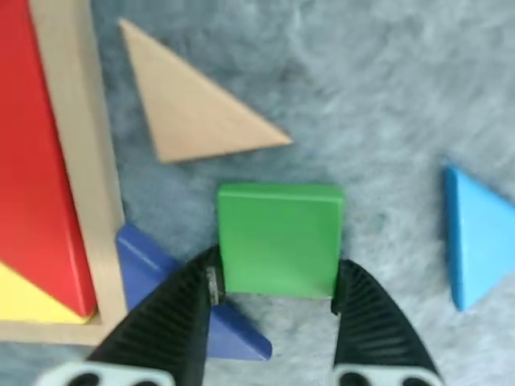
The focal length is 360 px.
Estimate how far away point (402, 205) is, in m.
0.108
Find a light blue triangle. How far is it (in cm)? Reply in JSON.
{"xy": [476, 236], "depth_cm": 10.2}
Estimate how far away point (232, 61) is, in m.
0.092
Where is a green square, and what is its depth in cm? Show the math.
Pixel: (279, 240)
Opposite edges: (219, 239), (341, 242)
Apparent size = √((341 − 219)² + (242 − 239)²) = 122 px
True size ≈ 3.5 cm
Depth = focal length × true size ÷ apparent size = 360 × 3.5 ÷ 122 = 10.3 cm
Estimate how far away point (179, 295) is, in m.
0.096
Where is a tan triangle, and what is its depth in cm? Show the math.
Pixel: (189, 117)
Opposite edges: (155, 150), (208, 77)
Apparent size = √((208 − 155)² + (150 − 77)²) = 90 px
True size ≈ 2.3 cm
Depth = focal length × true size ÷ apparent size = 360 × 2.3 ÷ 90 = 9.2 cm
